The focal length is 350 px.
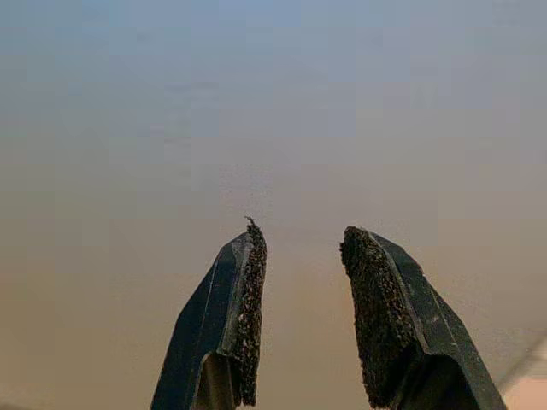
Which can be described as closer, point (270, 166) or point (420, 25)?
point (420, 25)

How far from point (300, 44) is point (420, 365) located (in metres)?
0.160

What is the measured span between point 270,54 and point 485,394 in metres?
0.172

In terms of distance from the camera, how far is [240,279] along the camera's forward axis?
0.266 ft

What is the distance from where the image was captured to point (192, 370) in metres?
0.064

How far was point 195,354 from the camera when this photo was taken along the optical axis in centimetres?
6.6

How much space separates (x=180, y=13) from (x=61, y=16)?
68 millimetres

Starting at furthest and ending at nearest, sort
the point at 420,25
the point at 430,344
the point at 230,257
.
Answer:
the point at 420,25
the point at 230,257
the point at 430,344

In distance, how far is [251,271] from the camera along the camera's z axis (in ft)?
0.284

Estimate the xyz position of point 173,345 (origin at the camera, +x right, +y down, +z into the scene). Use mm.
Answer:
(-20, 29, 69)

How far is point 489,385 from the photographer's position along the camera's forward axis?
6.1cm

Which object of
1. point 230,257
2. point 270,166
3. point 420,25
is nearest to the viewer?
point 230,257

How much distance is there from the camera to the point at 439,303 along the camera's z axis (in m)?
0.074

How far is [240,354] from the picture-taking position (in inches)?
2.76

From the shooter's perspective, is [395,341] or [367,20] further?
[367,20]

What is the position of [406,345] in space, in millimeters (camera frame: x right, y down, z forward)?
(26, 28, 68)

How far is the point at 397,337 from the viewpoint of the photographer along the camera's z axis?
0.070 meters

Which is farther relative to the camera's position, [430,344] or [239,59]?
[239,59]

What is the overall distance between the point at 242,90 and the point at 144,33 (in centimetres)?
6.0

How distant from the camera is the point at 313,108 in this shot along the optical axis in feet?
0.656

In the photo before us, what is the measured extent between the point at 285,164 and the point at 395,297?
0.158 meters

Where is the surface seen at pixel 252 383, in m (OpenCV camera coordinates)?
(-0.005, 0.041, 0.077)
